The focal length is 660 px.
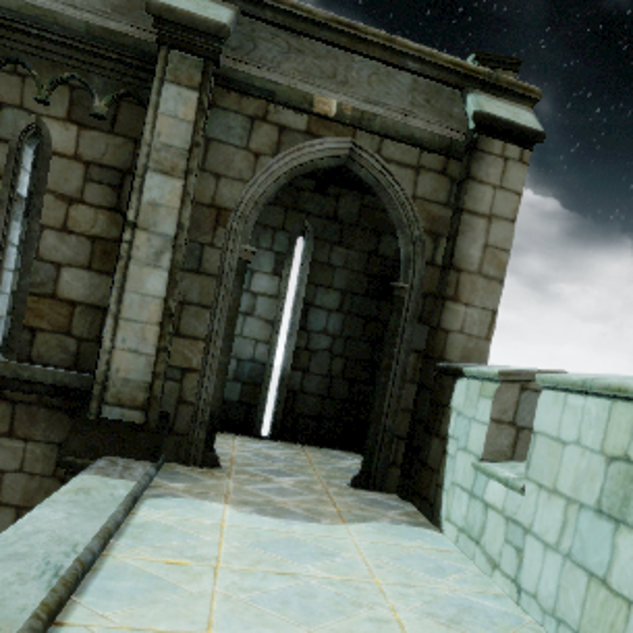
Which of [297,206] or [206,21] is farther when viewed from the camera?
[297,206]

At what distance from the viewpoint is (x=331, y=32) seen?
817cm

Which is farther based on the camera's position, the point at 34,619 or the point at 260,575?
the point at 260,575

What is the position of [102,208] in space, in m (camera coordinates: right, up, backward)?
(-2.18, 1.08, -8.03)

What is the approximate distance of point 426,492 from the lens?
22.9 ft

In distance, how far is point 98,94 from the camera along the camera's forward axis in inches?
317

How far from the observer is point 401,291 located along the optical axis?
8.07 m

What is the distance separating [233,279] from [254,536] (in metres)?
3.39

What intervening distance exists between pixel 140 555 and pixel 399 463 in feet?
13.6

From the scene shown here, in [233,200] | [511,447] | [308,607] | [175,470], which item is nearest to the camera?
[308,607]

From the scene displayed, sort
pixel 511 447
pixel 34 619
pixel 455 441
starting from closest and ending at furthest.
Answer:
pixel 34 619
pixel 511 447
pixel 455 441

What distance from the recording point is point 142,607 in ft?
11.6

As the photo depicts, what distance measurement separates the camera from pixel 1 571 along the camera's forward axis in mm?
3587

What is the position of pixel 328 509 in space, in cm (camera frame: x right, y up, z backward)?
(14, -193, -652)

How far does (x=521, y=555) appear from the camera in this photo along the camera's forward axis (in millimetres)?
4418

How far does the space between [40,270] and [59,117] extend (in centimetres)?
161

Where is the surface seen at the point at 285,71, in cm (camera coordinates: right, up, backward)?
(-25, 268, -816)

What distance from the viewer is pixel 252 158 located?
796 centimetres

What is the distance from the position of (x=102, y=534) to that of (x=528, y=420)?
346cm

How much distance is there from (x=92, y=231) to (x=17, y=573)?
16.3 ft

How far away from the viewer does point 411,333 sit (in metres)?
7.93

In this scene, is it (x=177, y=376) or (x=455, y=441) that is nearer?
(x=455, y=441)

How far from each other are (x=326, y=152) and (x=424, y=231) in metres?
1.40
